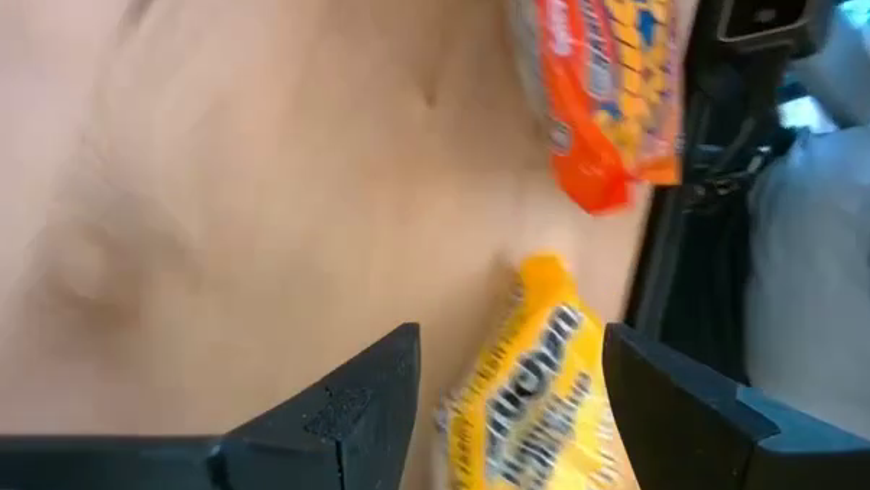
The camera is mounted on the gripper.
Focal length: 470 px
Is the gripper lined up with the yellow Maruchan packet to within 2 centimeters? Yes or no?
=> No
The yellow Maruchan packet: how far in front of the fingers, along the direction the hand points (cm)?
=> Roughly 4.9 centimeters
